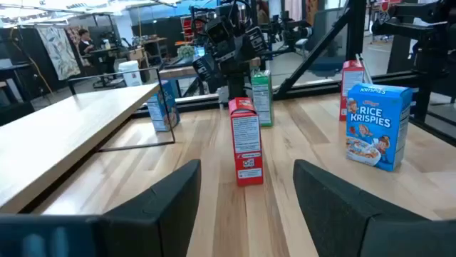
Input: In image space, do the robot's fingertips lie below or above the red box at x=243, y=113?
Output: The robot's fingertips appear below the red box at x=243, y=113 in the image.
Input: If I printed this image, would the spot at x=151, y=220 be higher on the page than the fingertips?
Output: No.
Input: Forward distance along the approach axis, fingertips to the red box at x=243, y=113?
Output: About 217 millimeters, forward only.
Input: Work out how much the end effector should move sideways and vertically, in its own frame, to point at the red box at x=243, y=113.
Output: It's 8 millimeters to the right and 33 millimeters down.
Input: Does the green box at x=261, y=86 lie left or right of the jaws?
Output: Hmm, right.
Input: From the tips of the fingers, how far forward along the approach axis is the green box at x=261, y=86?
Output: The green box at x=261, y=86 is 437 millimeters ahead.
